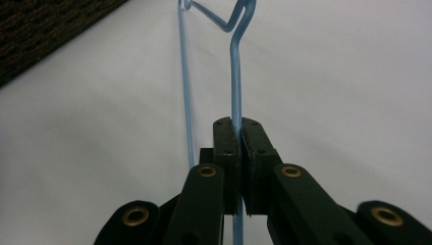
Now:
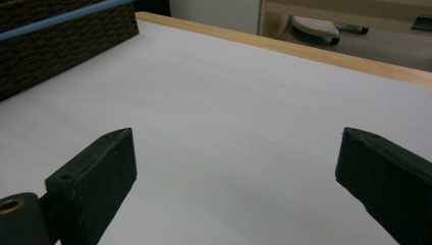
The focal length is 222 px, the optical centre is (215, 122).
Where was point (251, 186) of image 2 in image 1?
out of view
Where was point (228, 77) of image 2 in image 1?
[352, 42]
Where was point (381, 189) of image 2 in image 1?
on the gripper
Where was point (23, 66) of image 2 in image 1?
[34, 25]
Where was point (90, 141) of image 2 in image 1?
[151, 162]
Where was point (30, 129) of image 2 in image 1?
[60, 132]
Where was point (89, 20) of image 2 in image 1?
out of view
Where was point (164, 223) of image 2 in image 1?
out of view
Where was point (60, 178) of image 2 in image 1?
on the gripper
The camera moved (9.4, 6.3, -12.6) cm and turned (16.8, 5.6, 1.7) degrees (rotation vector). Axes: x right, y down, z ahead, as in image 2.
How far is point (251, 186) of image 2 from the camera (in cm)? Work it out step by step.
Match in image 1: out of view, so can't triangulate
Depth by eye: about 23.2 cm
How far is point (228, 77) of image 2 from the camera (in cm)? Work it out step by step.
Match in image 1: (352, 42)
Lens distortion: small
Corrected for the turn = (352, 42) rotated by (-16.8, -5.6, -1.7) degrees = (316, 109)
Disparity in x = 316 - 228 = 88 px
Pixels from centre = 316 - 215 = 101 px
Depth = (focal length * move right - pixels from centre * move ahead) / disparity = (222 * 9.4 - 101 * (-12.6)) / 88 = (2086.8 - (-1272.6)) / 88 = 3359.4 / 88 = 38.2 cm
